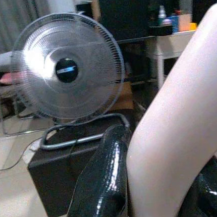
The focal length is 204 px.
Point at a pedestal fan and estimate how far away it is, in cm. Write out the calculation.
Location: (66, 66)
Endpoints: (54, 14), (84, 141)
Apparent span = sqrt((84 - 54)^2 + (141 - 14)^2) = 130 px
Actual span: about 49.9 cm
Depth = focal length * actual span / apparent span = 204 * 49.9 / 130 = 78.3 cm
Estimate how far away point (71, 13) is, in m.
0.767
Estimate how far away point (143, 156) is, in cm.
6.1
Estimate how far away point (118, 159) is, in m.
0.062
